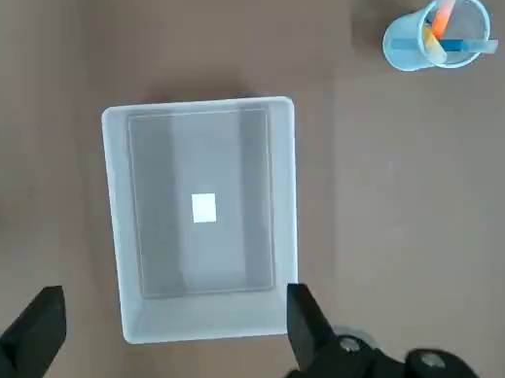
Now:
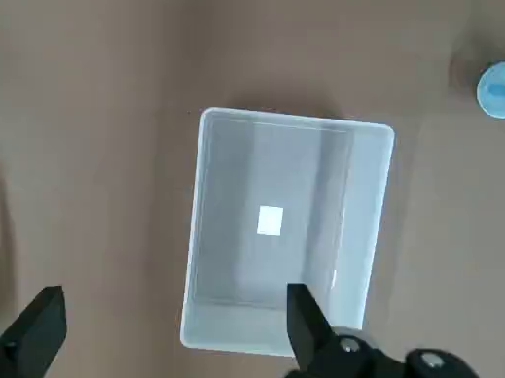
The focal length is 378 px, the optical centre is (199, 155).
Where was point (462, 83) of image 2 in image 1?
[368, 42]
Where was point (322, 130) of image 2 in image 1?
[239, 111]
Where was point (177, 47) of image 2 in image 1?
[81, 53]
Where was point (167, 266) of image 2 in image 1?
[113, 269]
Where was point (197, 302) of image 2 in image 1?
[146, 299]
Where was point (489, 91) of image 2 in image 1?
[393, 47]
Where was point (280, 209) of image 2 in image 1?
[212, 194]
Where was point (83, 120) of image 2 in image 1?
[3, 140]
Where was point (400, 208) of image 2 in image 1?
[328, 174]
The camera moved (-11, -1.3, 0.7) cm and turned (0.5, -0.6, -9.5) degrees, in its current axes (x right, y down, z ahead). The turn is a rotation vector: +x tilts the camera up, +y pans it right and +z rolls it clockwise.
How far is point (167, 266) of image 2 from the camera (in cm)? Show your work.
In image 1: (113, 269)
Lens distortion: small
Without the rotation = (113, 269) rotated by (-0.5, 0.6, 9.5) degrees = (99, 257)
Parallax in x = 99 − 167 = -68 px
Pixels from centre = 99 − 199 = -100 px
Depth = (focal length × move right − pixels from centre × move ahead) / parallax = (378 × (-11) − (-100) × 0.7) / (-68) = (-4158 − (-70)) / (-68) = -4088 / (-68) = 60.1 cm
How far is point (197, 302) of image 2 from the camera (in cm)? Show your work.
In image 1: (146, 299)
Lens distortion: small
Without the rotation = (146, 299) rotated by (-0.5, 0.6, 9.5) degrees = (127, 292)
Parallax in x = 127 − 197 = -70 px
Pixels from centre = 127 − 199 = -72 px
Depth = (focal length × move right − pixels from centre × move ahead) / parallax = (378 × (-11) − (-72) × 0.7) / (-70) = (-4158 − (-50.4)) / (-70) = -4107.6 / (-70) = 58.7 cm
